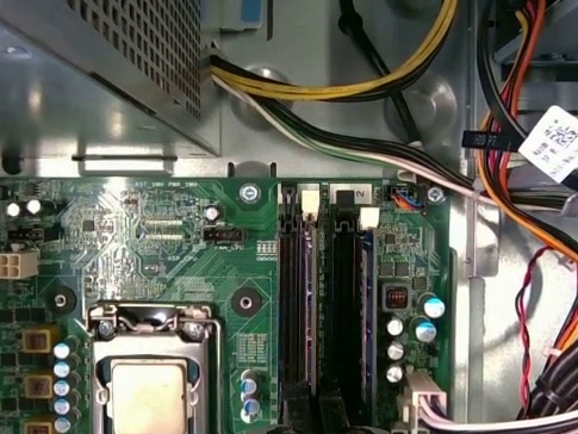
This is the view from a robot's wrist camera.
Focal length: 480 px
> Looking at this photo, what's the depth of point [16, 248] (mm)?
185 mm.
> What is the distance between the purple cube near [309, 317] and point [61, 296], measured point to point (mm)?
No purple cube in this image.
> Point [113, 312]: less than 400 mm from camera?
Yes.
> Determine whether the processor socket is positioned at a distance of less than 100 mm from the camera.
No.
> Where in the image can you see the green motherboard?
[143, 235]
